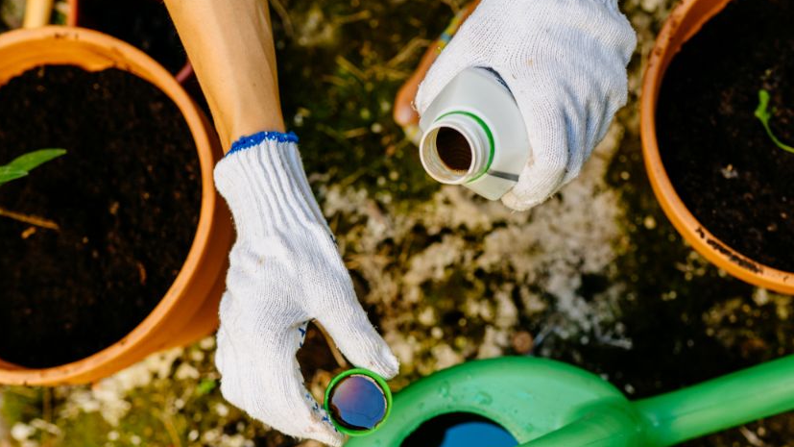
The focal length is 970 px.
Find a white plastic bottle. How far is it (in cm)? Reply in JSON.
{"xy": [474, 134], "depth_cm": 51.3}
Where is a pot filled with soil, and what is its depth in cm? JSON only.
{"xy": [128, 12], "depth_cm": 77.3}
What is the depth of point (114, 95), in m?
0.726
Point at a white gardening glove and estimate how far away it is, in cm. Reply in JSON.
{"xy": [284, 288], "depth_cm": 60.1}
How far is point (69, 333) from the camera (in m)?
0.719
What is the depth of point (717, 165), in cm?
71.9
